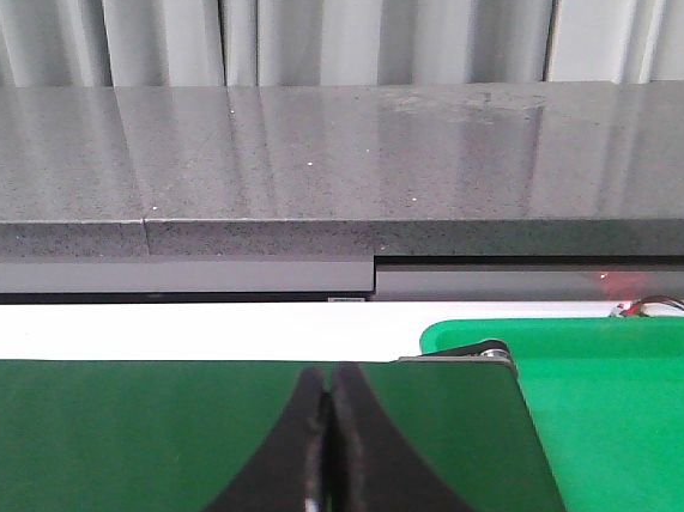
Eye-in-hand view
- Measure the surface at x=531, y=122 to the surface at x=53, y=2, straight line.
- about 34.5 inches
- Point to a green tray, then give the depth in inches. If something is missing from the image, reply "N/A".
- x=621, y=432, 17.6 inches
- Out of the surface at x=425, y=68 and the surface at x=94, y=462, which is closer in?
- the surface at x=94, y=462
